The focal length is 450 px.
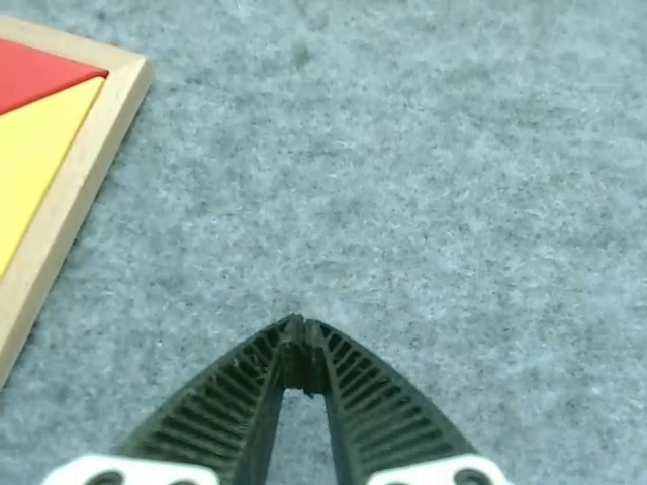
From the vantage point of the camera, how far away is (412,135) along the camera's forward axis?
0.521 ft

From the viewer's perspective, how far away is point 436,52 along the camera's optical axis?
0.168m

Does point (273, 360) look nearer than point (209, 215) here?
Yes

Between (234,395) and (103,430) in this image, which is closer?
(234,395)

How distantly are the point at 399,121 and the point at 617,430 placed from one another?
118mm

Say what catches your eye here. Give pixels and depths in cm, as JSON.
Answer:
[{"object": "tray", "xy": [76, 191], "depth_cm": 14.1}]

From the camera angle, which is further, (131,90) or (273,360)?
(131,90)

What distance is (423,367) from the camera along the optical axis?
0.138 meters

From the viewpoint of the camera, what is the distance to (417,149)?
0.517 feet

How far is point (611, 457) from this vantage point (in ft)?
0.436

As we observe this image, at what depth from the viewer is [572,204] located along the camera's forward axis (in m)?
0.153

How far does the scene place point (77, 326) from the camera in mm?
139

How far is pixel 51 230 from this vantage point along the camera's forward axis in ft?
0.452

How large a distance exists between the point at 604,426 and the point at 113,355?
14.7 centimetres

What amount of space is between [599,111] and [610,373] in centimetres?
9.1

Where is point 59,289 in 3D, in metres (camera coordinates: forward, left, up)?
(0.142, 0.086, -0.014)

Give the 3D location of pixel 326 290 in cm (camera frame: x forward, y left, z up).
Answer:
(14.4, 0.3, -1.5)

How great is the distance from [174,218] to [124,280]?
24 mm
